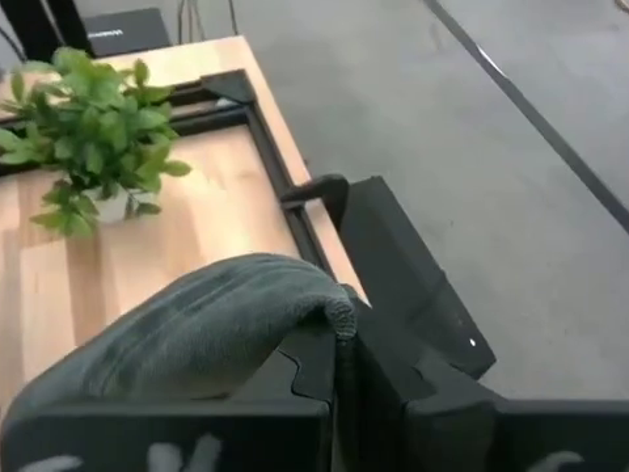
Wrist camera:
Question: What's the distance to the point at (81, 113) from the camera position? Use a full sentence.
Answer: The depth of the point at (81, 113) is 33.8 centimetres.

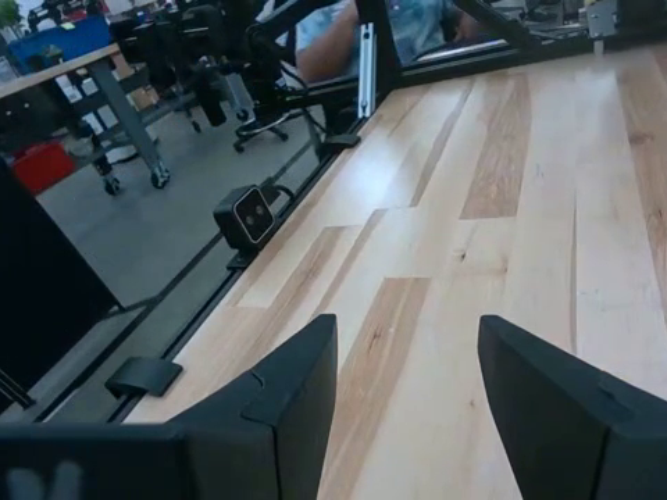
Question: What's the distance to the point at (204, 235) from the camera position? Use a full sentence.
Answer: The depth of the point at (204, 235) is 240.3 centimetres.

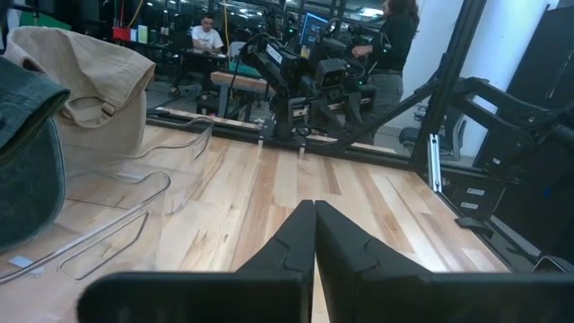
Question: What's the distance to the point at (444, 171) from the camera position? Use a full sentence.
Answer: The depth of the point at (444, 171) is 76.1 centimetres.

